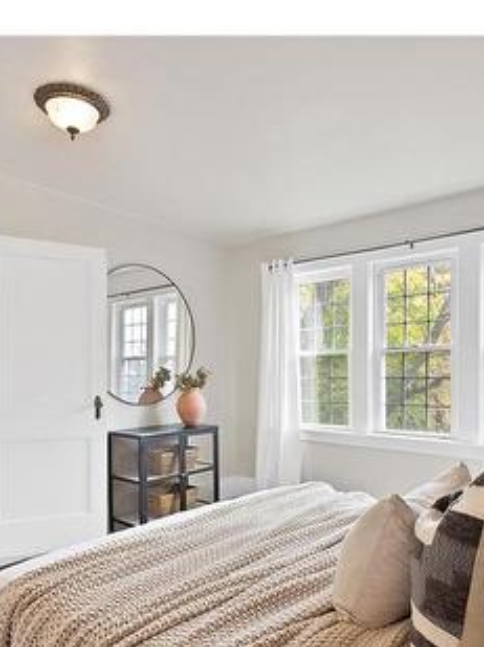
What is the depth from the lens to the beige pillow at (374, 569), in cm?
121.6
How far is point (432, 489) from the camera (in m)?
1.487
